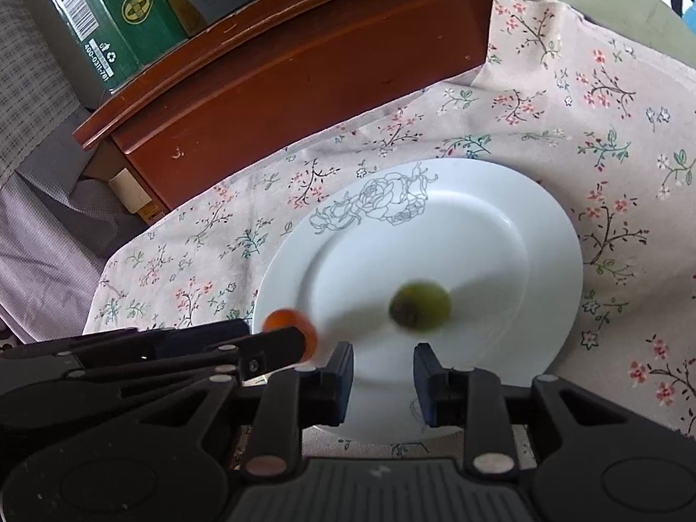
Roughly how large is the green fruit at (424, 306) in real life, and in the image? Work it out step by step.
True size ≈ 3.7 cm
Opposite edges: (390, 300), (451, 312)
Size in the image = √((451 - 390)² + (312 - 300)²) = 62 px
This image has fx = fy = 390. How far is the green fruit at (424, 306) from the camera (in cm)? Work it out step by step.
Depth = focal length · true size / size in the image = 390 · 3.7 / 62 = 23.3 cm
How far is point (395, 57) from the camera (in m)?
0.334
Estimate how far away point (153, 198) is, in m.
0.407
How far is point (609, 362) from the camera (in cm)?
15.9
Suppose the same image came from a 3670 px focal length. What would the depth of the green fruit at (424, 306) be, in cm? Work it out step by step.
Depth = focal length · true size / size in the image = 3670 · 3.7 / 62 = 219.0 cm
